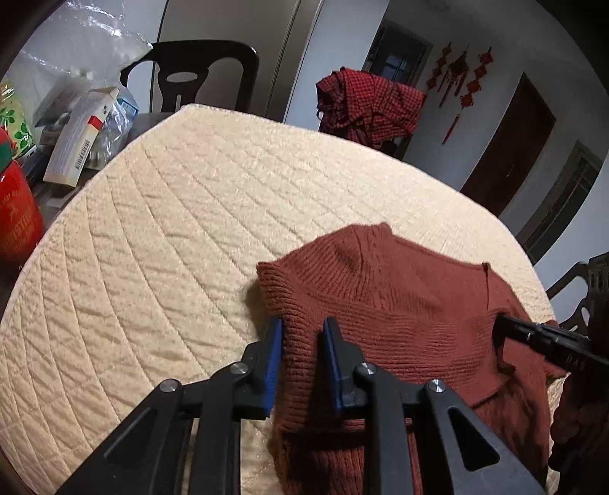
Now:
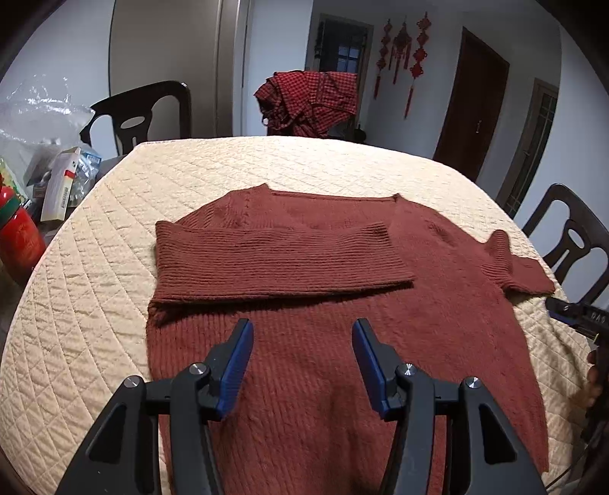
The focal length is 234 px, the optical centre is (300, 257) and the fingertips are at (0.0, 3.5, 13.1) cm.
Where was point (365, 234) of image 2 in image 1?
[488, 327]
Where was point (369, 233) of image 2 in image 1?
[489, 325]
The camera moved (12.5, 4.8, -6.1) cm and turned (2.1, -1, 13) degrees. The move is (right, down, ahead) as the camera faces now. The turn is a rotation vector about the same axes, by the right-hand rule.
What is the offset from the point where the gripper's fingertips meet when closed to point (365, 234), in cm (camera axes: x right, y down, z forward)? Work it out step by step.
Same point in image 1: (488, 327)
Lens distortion: too large to triangulate
Estimated depth ≈ 22.7 cm
Right of the camera ≈ 6.6 cm
Down from the camera ≈ -2.3 cm
Offset = (right, down, depth) - fingertips = (6.6, -2.3, 22.7) - (0.0, 3.5, 13.1) = (6.6, -5.8, 9.6) cm
Would closing now pinch that exact spot? no
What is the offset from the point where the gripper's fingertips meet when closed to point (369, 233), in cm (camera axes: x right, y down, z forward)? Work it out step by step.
Same point in image 1: (489, 325)
Lens distortion: too large to triangulate
Estimated depth ≈ 22.8 cm
Right of the camera ≈ 7.0 cm
Down from the camera ≈ -2.5 cm
Offset = (right, down, depth) - fingertips = (7.0, -2.5, 22.8) - (0.0, 3.5, 13.1) = (7.0, -6.0, 9.7) cm
Would closing now pinch that exact spot? no
